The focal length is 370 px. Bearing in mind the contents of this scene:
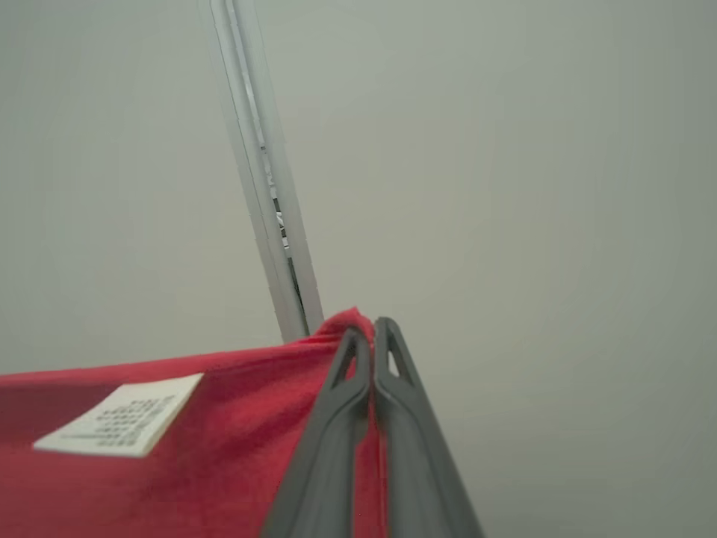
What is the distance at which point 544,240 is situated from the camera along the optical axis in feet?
1.766

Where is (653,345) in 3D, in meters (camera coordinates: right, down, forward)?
(0.453, 0.118, 0.544)

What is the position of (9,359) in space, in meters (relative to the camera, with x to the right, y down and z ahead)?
(-0.666, 0.172, 0.692)

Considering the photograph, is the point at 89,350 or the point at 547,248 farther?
the point at 89,350

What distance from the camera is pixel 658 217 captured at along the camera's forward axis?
1.668 feet

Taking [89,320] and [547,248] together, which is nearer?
[547,248]

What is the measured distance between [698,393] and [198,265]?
82.7cm

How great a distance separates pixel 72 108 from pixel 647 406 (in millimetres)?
1033

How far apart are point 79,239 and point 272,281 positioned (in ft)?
1.119

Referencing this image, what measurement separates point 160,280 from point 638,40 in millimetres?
798

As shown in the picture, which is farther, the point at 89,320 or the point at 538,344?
the point at 89,320

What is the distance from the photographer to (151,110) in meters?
0.570

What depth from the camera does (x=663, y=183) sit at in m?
0.498

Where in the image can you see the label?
(122,424)

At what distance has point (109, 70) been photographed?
1.844 feet

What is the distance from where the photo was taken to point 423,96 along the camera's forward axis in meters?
0.522

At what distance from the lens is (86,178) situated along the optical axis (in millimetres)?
603

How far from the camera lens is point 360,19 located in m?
0.511
